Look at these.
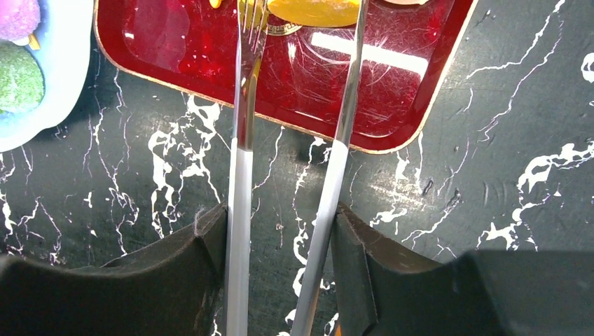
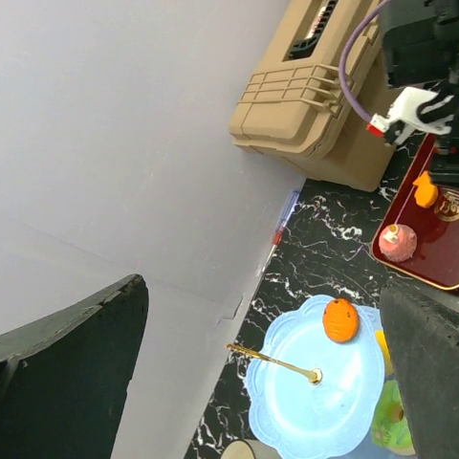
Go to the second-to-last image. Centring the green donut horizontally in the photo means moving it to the right.
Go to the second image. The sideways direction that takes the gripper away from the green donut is left.
